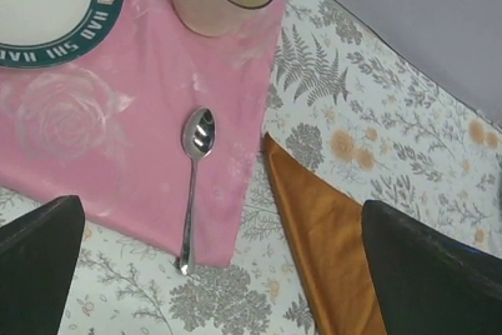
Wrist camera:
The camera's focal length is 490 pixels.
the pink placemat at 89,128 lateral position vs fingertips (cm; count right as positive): -12.8
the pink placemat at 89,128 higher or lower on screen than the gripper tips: higher
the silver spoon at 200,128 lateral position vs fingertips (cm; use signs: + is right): -2.5
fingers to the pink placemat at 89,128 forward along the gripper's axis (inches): 9.0
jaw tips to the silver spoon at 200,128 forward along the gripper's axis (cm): 25.8
